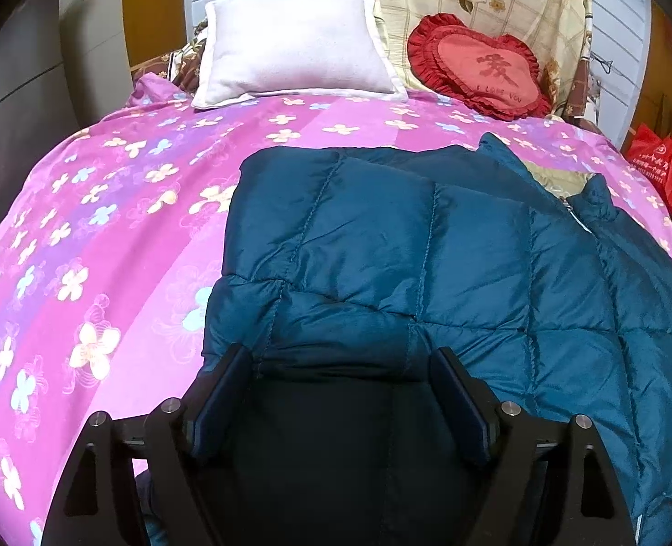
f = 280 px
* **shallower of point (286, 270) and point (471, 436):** point (471, 436)
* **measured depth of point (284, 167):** 14.8 cm
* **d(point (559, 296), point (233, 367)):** 15.5 cm
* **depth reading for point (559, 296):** 11.2 cm
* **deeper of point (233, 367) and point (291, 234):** point (291, 234)
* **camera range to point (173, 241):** 18.6 cm
